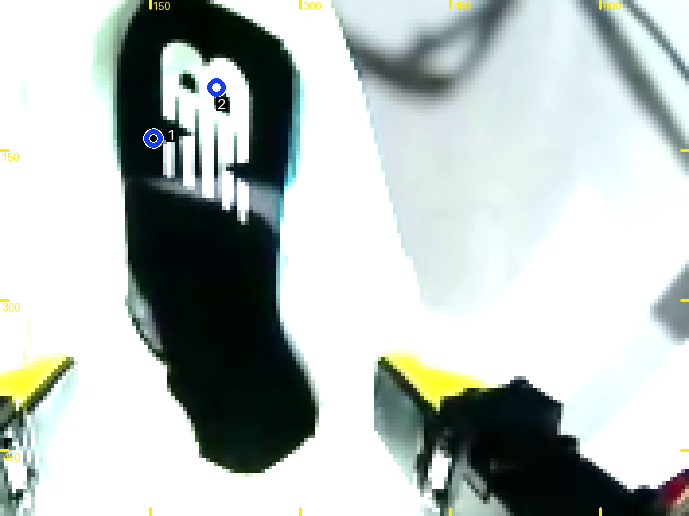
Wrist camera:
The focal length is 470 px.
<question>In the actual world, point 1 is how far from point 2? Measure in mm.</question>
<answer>around 26 millimeters</answer>
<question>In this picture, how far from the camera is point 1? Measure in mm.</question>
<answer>around 136 millimeters</answer>
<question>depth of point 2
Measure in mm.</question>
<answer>around 133 millimeters</answer>
